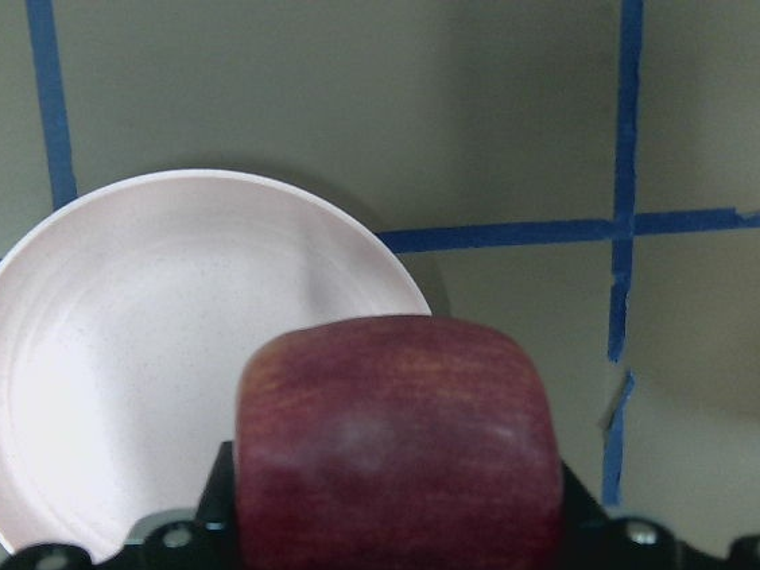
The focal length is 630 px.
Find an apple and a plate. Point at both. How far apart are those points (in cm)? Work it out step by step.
Apple: at (399, 472), depth ~ 11.9 cm
Plate: at (111, 336), depth ~ 26.4 cm
Difference across the image ~ 10.9 cm
Depth difference = 26.4 - 11.9 = 14.5 cm
Distance = sqrt(difference across the image**2 + depth difference**2) = sqrt(10.9**2 + 14.5**2) = 18.1 cm
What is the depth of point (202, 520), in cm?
11.6
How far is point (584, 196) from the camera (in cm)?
27.7
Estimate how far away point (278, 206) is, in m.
0.245
